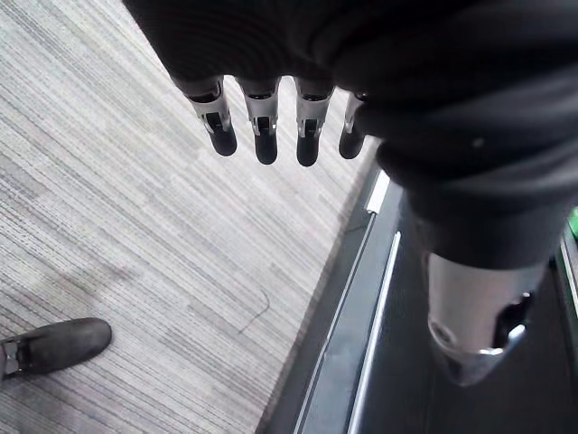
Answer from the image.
Prompt: Is the spot at pixel (177,206) out past 0.4 m from the camera? (yes/no)
Response: Yes

Prompt: Quick one: the spot at pixel (226,42) or the spot at pixel (328,379), which is farther out from the camera?
Response: Between the spot at pixel (328,379) and the spot at pixel (226,42), the more distant from the lens is the spot at pixel (328,379).

Prompt: Between the spot at pixel (76,376) and the spot at pixel (219,345), which is at greater depth?
Response: Out of the spot at pixel (76,376) and the spot at pixel (219,345), the one further from the camera is the spot at pixel (219,345).

Prompt: Estimate how far from the lens the spot at pixel (191,355) is. In m, please.
Response: The spot at pixel (191,355) appears at a camera distance of 0.497 m.

Prompt: Depth of the spot at pixel (235,370) from the viewer in m?
Response: The photo places the spot at pixel (235,370) at a depth of 0.521 m.

